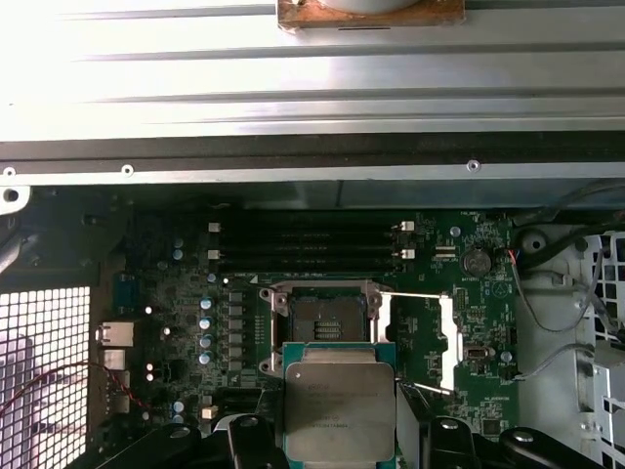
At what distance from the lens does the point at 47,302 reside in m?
0.23

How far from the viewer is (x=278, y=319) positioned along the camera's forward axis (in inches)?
11.52

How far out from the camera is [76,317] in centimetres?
25.1

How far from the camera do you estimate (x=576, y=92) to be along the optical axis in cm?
31.3

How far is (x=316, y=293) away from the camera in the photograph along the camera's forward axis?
0.29 m

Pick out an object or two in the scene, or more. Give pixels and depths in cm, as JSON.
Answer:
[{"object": "cpu", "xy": [337, 409], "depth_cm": 14.5}]

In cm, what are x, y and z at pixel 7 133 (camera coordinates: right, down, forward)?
(-26.7, -9.3, 33.4)

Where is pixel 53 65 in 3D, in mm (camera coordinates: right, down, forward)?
(-228, -152, 335)

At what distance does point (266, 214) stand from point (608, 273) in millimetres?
256

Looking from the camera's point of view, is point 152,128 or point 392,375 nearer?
point 392,375

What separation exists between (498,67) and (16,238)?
0.35 meters

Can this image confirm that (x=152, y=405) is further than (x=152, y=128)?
No

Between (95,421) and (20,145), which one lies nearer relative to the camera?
(20,145)

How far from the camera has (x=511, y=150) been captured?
0.15 meters

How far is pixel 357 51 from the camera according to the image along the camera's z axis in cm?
32.4

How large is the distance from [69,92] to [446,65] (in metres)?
0.32

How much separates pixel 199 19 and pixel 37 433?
0.33 metres

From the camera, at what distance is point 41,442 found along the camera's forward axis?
0.722ft
